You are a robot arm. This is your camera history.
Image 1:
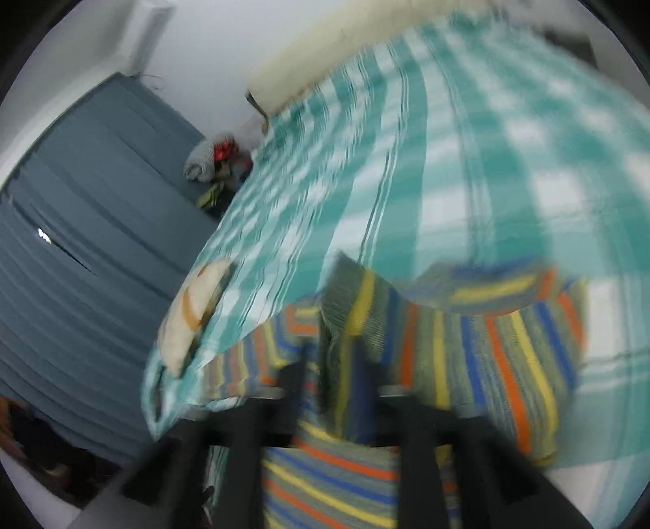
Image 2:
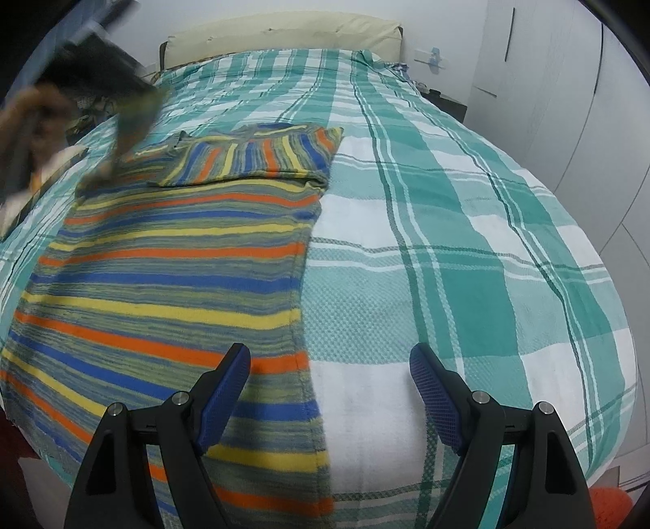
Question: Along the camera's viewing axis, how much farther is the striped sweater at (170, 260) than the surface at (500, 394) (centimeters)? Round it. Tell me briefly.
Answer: Depth difference is 5 cm.

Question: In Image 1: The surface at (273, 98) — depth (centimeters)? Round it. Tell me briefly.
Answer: It's roughly 136 cm from the lens.

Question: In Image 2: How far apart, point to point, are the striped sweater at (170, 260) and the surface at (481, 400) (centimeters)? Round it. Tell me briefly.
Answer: I get 22 cm.

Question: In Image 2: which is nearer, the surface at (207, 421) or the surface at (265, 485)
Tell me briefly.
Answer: The closer one is the surface at (207, 421).

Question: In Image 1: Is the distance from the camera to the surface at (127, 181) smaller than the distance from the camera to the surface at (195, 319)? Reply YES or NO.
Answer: NO

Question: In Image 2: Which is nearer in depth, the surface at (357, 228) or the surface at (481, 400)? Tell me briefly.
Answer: The surface at (481, 400) is nearer the lens.

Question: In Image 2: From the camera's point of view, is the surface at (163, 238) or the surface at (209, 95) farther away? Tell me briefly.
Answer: My answer is the surface at (209, 95).

